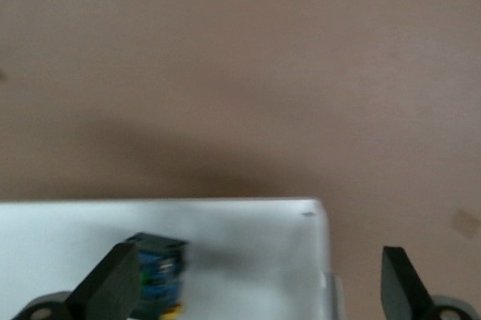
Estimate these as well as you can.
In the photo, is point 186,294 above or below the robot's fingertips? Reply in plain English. Point 186,294 appears below the robot's fingertips in the photo.
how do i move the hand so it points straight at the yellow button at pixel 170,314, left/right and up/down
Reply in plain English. The end effector points straight at the yellow button at pixel 170,314 after shifting 0.057 metres to the left and 0.069 metres down.
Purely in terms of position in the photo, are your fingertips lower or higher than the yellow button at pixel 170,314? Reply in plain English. In the photo, the fingertips appear higher than the yellow button at pixel 170,314.
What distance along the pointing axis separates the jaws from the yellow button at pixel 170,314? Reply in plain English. The gripper's remaining advance to be level with the yellow button at pixel 170,314 is 0.064 metres.
